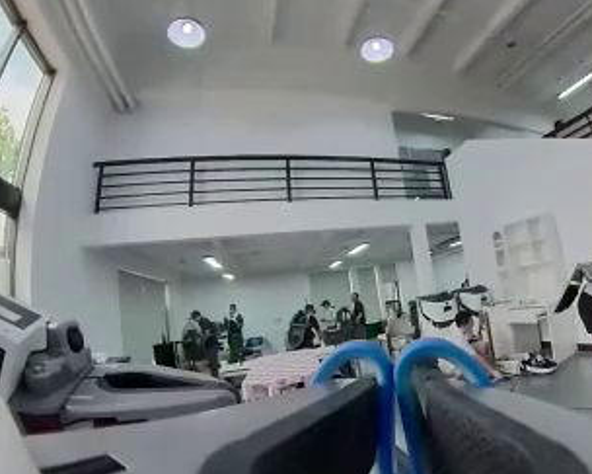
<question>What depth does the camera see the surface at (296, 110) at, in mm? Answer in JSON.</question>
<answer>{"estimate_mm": 5268}</answer>
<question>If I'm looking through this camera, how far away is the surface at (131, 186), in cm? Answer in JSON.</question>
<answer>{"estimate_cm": 473.0}</answer>
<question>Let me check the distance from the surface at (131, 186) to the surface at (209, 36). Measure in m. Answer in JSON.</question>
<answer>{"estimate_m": 2.987}</answer>
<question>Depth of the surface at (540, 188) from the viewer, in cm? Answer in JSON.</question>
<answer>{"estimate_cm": 291.8}</answer>
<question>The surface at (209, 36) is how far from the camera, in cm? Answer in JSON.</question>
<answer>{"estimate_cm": 509.5}</answer>
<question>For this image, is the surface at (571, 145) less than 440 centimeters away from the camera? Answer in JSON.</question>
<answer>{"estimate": true}</answer>
